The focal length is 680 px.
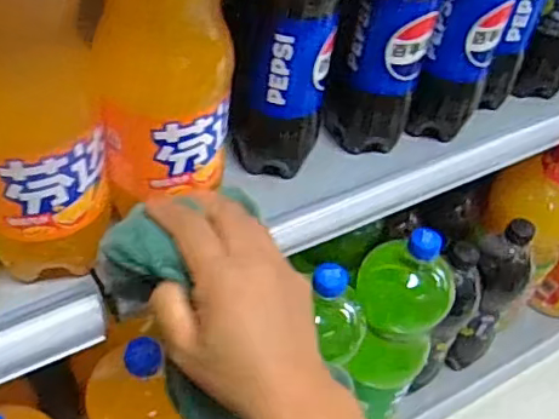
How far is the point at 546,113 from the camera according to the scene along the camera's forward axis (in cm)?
64.5

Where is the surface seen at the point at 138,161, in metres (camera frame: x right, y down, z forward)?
(-0.086, -0.029, 0.406)

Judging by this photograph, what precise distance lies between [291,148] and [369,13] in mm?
109

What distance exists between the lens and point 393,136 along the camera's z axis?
0.547 m

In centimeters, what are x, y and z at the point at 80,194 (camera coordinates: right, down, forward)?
(-11.4, -0.8, 38.0)

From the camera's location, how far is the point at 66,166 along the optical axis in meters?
0.358

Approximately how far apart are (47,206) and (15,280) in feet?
0.255

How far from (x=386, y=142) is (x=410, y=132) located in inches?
1.40

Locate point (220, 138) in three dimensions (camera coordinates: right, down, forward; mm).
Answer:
(-37, -43, 417)

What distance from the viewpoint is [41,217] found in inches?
14.76

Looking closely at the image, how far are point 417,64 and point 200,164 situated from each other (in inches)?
7.75

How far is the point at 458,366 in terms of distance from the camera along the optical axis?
2.977ft

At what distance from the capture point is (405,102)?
53.0 cm

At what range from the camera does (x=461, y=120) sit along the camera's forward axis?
1.872ft

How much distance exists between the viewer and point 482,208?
2.820 feet

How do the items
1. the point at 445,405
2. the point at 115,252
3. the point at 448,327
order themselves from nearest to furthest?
the point at 115,252 < the point at 448,327 < the point at 445,405

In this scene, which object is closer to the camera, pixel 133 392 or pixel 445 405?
pixel 133 392

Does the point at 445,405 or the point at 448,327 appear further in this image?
the point at 445,405

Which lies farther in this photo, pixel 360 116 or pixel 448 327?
pixel 448 327

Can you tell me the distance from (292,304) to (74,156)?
0.143 metres

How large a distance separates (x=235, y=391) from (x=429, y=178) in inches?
11.78

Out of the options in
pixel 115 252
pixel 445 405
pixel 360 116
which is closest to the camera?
pixel 115 252

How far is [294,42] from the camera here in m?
0.438
